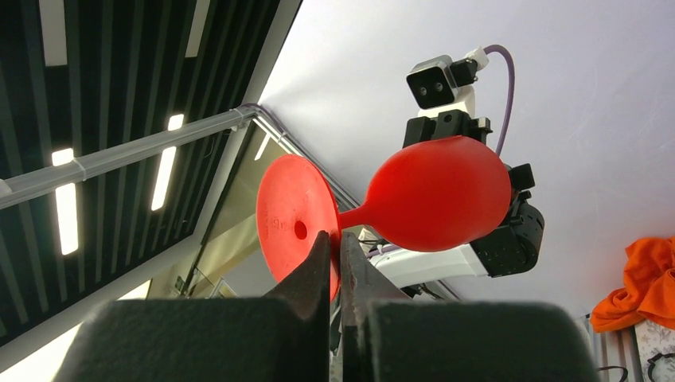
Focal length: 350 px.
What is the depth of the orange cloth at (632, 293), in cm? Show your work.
Real size ≈ 14.0 cm
Edges: (632, 244), (632, 325)
Size in the image = 325 - 244 = 81 px
Distance = focal length · real size / size in the image = 350 · 14.0 / 81 = 60.5 cm
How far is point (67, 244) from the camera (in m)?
2.623
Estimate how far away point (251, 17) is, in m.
2.322
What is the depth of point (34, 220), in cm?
231.6
